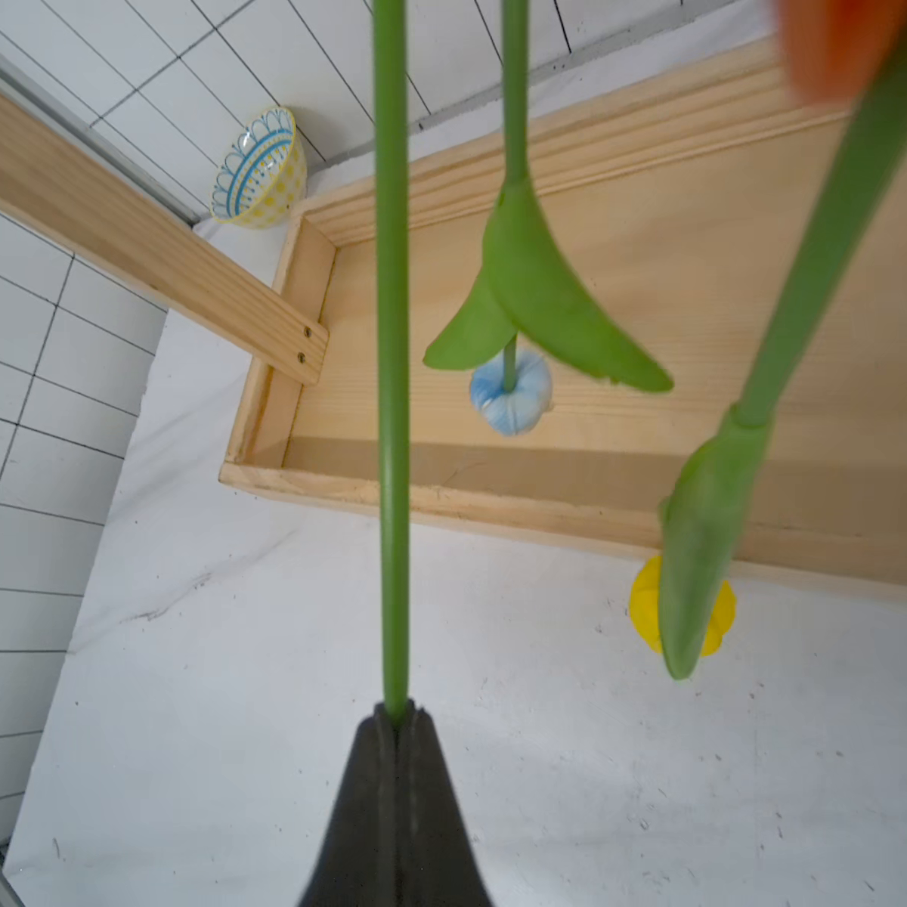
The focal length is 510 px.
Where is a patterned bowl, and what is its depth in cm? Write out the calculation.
Position in the image: (246, 181)
Edges: (250, 228), (277, 107)
Size in the image = √((277 - 250)² + (228 - 107)²) = 124 px
Physical size ≈ 12.2 cm
Depth = focal length · physical size / size in the image = 510 · 12.2 / 124 = 50.2 cm
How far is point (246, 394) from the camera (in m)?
0.40
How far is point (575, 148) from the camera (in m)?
0.31
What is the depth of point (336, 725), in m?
0.33
